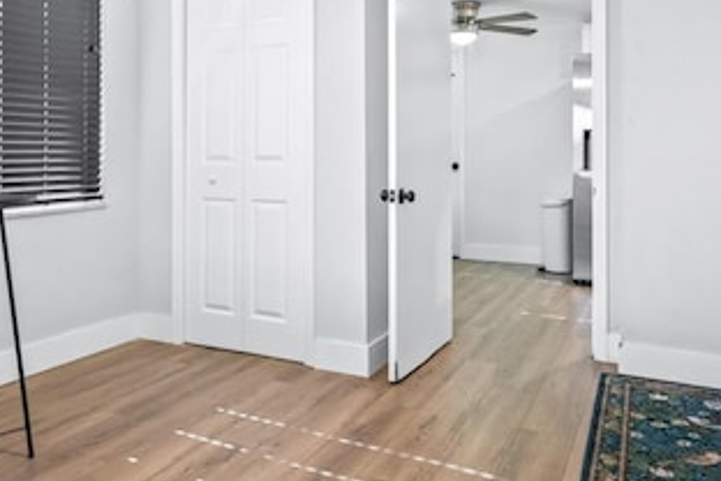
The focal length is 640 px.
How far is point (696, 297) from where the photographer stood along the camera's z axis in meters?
3.11

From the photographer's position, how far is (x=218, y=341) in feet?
12.0

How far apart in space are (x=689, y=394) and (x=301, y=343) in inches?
71.9

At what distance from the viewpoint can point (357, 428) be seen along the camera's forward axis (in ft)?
8.79

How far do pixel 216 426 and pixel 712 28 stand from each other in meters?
2.83

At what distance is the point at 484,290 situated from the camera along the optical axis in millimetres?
5283

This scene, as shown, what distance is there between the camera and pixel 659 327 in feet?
10.5

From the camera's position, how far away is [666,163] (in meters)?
3.11

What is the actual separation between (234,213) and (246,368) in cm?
83

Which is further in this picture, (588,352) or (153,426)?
(588,352)

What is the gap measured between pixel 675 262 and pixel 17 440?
296 cm

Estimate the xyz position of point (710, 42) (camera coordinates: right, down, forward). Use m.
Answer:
(1.63, -0.93, 2.95)

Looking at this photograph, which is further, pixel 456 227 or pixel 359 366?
pixel 456 227

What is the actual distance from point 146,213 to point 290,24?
145 cm

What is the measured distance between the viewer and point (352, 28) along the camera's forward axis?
10.2 feet

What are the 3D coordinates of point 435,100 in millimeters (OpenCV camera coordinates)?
(404, -773, 3436)

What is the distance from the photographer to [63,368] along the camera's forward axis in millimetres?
3334

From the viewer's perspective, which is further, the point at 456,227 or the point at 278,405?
the point at 456,227

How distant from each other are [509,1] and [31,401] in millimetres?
4525

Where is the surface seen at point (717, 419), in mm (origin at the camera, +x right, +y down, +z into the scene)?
(1432, 701, 2753)

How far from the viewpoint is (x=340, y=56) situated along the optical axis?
315 centimetres

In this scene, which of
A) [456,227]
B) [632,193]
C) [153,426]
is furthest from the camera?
[456,227]

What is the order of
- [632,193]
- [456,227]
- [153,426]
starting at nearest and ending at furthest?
1. [153,426]
2. [632,193]
3. [456,227]
